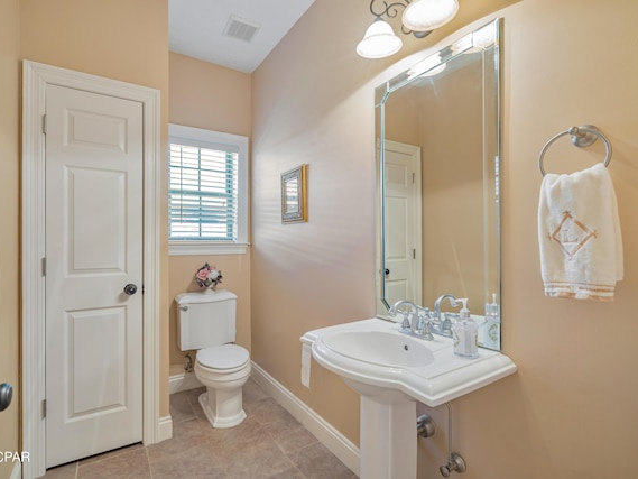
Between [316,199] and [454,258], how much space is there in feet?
3.37

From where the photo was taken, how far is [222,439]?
2072mm

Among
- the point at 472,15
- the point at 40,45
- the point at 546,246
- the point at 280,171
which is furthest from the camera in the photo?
the point at 280,171

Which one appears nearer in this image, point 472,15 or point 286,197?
point 472,15

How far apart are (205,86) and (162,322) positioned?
204 cm

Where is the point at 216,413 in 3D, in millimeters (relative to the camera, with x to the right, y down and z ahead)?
(-709, 1200, 2239)

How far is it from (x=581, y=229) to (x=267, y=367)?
2440 millimetres

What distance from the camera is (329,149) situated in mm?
2052

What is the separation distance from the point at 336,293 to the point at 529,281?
108cm

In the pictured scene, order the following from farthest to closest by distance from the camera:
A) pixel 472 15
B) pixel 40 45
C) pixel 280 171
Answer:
pixel 280 171, pixel 40 45, pixel 472 15

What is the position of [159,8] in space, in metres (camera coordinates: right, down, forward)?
(-1.02, -1.48, 2.06)

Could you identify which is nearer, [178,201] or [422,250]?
[422,250]

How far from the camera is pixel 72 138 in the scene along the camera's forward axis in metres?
1.81

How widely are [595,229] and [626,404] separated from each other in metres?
0.49

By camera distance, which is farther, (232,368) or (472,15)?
(232,368)

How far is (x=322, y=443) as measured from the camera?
2.04 m

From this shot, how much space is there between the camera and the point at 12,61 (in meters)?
1.58

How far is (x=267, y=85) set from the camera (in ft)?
9.20

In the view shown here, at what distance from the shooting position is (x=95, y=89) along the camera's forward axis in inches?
73.3

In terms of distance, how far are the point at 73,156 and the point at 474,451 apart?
2.42 m

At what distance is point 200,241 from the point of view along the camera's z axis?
2806mm

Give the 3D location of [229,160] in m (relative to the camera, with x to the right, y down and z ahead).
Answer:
(-0.85, -0.73, 3.04)

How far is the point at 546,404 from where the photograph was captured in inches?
42.7
